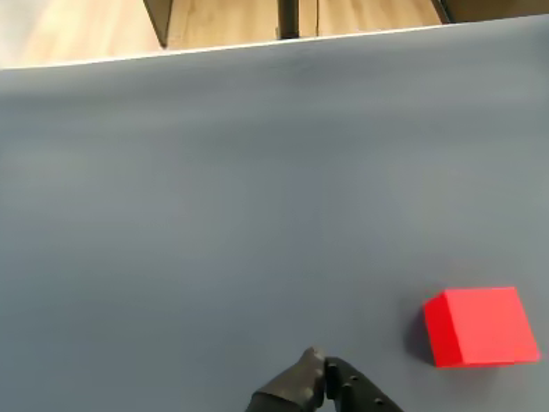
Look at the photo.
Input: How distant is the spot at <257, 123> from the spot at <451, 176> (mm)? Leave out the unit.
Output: 146
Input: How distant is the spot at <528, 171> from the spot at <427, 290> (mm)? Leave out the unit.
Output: 114
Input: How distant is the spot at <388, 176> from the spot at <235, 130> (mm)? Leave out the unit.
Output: 121
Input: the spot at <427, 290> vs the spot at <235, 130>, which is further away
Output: spot at <235, 130>
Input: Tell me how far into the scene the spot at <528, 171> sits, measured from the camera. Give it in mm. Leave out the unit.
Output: 241
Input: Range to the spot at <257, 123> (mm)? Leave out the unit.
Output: 276
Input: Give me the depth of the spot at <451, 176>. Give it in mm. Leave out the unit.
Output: 243
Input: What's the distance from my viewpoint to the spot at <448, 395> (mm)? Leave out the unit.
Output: 178
